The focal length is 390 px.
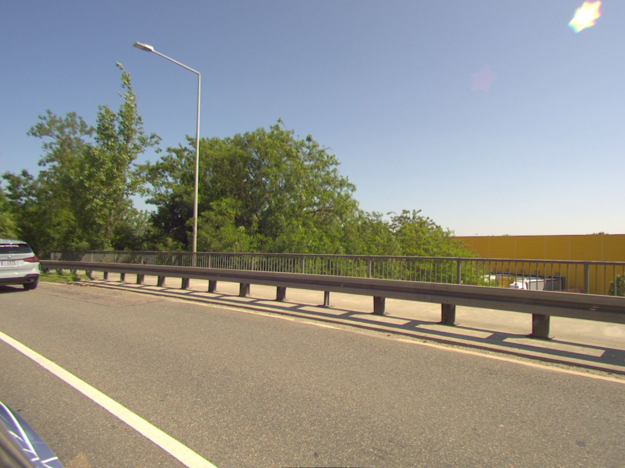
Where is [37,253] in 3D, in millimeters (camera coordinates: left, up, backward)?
(7979, -558, -11641)

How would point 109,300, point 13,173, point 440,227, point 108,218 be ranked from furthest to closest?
point 440,227
point 13,173
point 108,218
point 109,300

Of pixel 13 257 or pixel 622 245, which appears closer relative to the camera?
pixel 13 257

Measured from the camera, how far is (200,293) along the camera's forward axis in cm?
1060

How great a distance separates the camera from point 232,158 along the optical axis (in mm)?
21252

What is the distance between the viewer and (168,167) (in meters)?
25.9

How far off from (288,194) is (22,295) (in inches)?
443

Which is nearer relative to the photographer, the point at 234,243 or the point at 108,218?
the point at 234,243

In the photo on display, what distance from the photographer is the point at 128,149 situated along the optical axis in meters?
22.6

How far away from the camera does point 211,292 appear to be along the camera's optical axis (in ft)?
34.5

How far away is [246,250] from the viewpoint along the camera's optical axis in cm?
1608

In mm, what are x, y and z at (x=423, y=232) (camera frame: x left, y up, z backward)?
(-9151, 110, -31676)

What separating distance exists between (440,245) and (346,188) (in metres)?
13.1

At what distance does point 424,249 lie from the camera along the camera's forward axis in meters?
29.1

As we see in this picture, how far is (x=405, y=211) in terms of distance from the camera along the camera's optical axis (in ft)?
132

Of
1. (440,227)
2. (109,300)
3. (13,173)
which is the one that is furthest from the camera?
(440,227)

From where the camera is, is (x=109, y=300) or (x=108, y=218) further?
(x=108, y=218)

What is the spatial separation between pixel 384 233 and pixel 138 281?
14304 mm

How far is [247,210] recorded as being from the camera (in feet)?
72.4

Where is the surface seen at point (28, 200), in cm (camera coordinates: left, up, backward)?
(2020, 231, -2856)

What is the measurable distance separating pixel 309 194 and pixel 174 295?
10.3 meters

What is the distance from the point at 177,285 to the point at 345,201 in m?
12.2

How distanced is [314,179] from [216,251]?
28.2 feet
